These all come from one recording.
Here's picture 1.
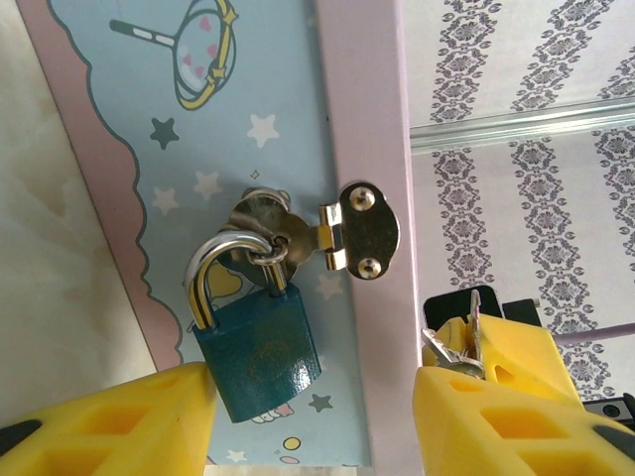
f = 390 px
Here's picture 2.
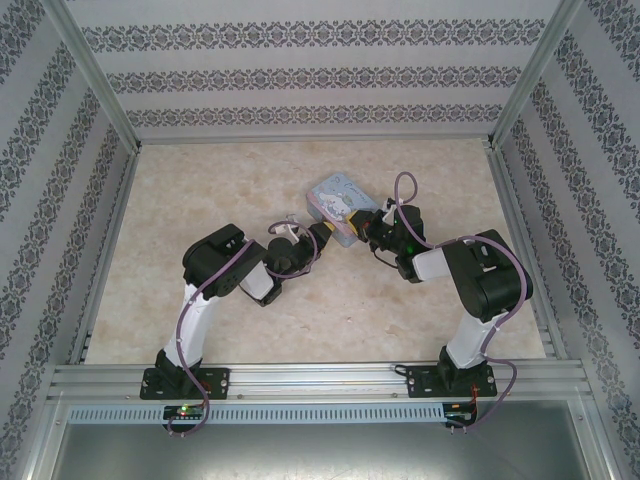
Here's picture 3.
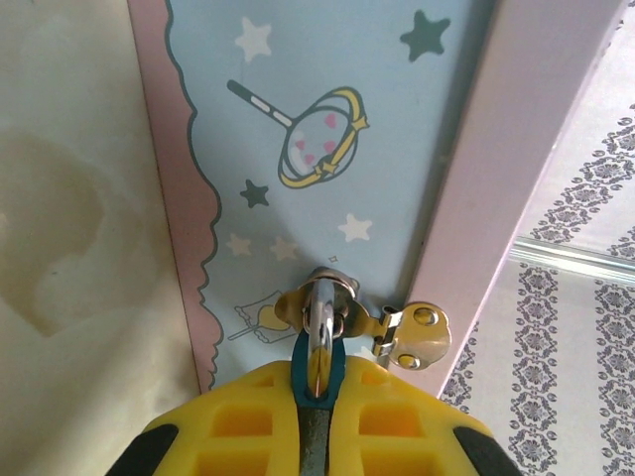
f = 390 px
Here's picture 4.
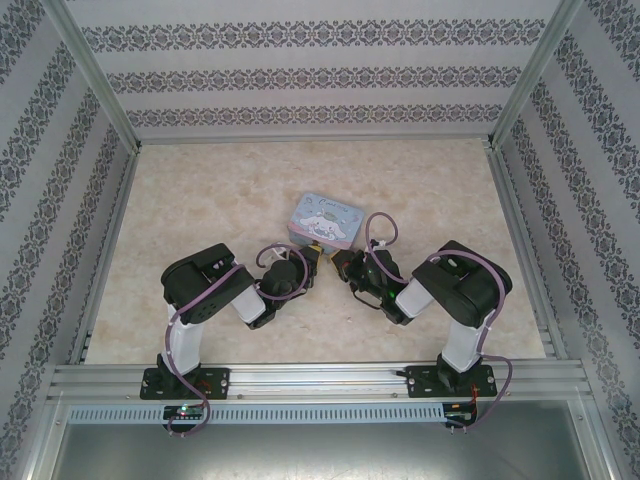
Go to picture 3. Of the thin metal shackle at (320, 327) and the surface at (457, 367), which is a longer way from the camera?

surface at (457, 367)

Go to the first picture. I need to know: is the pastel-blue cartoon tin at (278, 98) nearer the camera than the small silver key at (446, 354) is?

Yes.

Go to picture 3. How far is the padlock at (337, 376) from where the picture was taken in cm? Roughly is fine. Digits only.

8

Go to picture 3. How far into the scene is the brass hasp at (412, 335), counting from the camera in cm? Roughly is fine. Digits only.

10

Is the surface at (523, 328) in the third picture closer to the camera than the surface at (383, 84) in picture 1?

No.

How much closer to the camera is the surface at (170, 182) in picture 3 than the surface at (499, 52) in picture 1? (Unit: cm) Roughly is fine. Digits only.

46

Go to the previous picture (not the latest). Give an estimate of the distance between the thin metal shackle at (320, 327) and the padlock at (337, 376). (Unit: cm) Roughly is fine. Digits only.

1

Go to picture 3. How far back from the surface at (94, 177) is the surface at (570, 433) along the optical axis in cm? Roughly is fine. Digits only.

54

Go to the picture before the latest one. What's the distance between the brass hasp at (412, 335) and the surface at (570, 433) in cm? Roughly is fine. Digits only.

71

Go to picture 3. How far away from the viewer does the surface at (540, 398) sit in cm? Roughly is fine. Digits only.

64

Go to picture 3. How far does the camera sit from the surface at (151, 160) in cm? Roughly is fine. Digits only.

8

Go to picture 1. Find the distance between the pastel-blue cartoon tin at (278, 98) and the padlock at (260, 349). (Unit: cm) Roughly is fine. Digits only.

5

